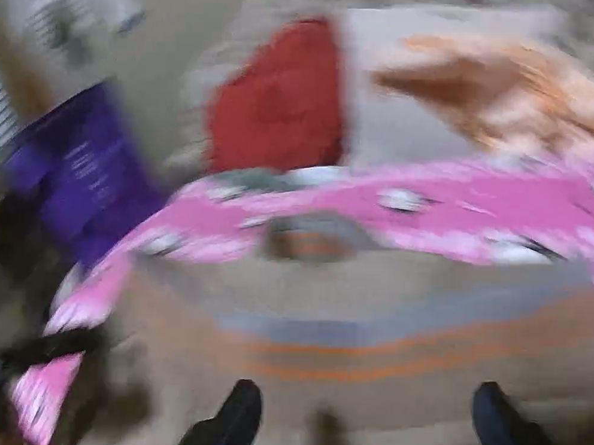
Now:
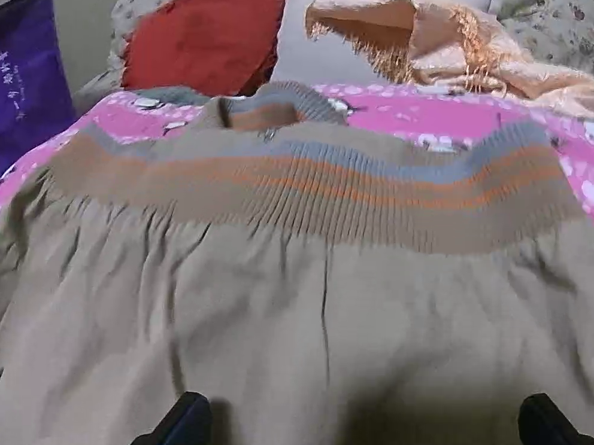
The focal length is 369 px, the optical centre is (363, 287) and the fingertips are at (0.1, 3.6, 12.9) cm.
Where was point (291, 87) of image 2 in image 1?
[332, 216]
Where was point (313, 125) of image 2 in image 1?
[353, 257]
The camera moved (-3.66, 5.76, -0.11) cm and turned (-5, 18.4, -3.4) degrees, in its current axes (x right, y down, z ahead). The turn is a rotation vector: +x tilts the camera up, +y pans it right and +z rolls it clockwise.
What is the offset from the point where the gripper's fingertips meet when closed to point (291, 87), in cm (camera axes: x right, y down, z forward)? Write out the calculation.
In image 1: (332, 216)
Lens distortion: too large to triangulate
Estimated depth ≈ 19.2 cm
Right of the camera ≈ -4.3 cm
Down from the camera ≈ -11.9 cm
Offset = (right, down, depth) - fingertips = (-4.3, -11.9, 19.2) - (0.1, 3.6, 12.9) = (-4.4, -15.5, 6.3) cm
Between the fingers? no
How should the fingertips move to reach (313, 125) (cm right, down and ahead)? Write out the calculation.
In image 1: (353, 257)
Lens distortion: too large to triangulate
Estimated depth ≈ 18.5 cm
Right of the camera ≈ -2.7 cm
Down from the camera ≈ -8.8 cm
Offset = (right, down, depth) - fingertips = (-2.7, -8.8, 18.5) - (0.1, 3.6, 12.9) = (-2.8, -12.4, 5.6) cm
Between the fingers? no
